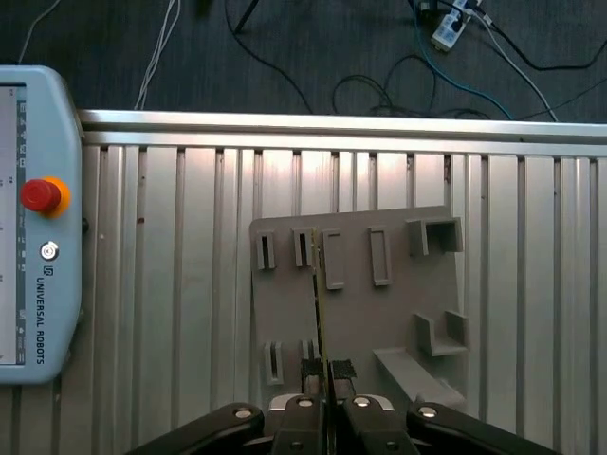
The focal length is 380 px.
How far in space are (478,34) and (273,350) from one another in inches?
53.29

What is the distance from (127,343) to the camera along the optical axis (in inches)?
14.91

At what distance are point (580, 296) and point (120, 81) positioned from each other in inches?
52.95

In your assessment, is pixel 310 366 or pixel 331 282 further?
pixel 331 282

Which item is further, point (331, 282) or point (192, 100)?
point (192, 100)

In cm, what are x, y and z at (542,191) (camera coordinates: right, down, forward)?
(25.6, -4.4, 39.5)

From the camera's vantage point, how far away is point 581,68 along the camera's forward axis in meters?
1.287

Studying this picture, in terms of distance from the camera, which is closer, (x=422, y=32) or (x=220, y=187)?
(x=220, y=187)

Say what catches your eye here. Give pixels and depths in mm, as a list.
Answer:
- holder tray (379, 317): 379 mm

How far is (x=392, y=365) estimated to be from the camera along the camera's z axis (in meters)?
0.342

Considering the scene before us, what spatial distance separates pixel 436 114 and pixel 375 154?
98.9 cm

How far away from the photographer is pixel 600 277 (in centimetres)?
39.3

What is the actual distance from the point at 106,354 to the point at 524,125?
495mm

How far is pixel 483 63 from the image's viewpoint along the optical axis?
1.267 metres

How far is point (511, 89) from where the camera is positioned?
1269mm

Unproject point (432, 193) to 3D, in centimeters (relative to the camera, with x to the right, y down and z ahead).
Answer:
(13.6, -4.1, 39.2)

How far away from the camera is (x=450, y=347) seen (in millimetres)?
348

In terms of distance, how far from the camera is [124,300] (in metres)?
0.380
